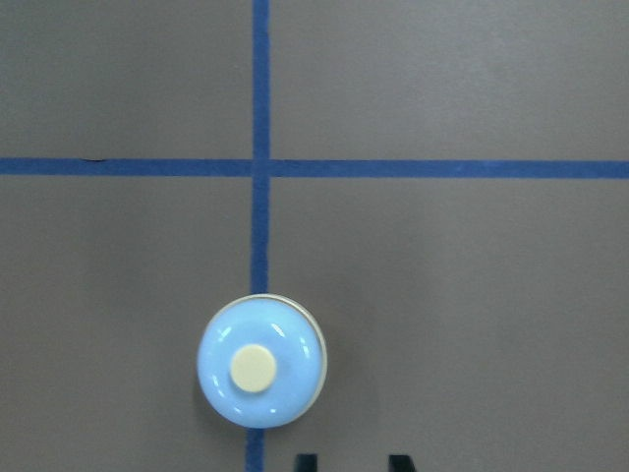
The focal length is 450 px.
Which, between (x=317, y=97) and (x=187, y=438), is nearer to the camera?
(x=187, y=438)

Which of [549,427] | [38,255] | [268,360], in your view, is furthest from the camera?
[38,255]

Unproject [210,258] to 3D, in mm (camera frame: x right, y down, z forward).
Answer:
(-56, 13, 243)

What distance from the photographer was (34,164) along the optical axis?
0.253 m

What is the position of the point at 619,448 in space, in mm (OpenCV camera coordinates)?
(151, 106, 223)

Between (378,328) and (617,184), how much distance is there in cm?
14.8

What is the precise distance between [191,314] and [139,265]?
3.9 cm

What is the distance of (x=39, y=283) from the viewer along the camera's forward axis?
0.244 metres

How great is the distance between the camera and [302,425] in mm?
230

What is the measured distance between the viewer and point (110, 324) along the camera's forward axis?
240mm

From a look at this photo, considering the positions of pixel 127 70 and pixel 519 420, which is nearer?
pixel 519 420

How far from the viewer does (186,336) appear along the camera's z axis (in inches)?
9.36

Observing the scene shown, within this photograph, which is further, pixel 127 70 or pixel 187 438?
pixel 127 70

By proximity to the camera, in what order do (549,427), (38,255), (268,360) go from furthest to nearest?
(38,255) → (549,427) → (268,360)

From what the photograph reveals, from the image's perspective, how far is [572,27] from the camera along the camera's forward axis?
25.1cm

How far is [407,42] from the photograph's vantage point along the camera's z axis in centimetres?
25.3

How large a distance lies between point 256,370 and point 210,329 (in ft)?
0.101

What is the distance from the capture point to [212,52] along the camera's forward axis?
0.841 feet

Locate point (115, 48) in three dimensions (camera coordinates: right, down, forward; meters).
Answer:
(-0.114, -0.107, 0.260)

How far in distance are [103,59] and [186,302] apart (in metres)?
0.147

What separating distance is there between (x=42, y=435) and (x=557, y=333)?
0.270 meters

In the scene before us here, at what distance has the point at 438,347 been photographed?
0.764 ft

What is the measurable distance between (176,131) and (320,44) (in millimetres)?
94
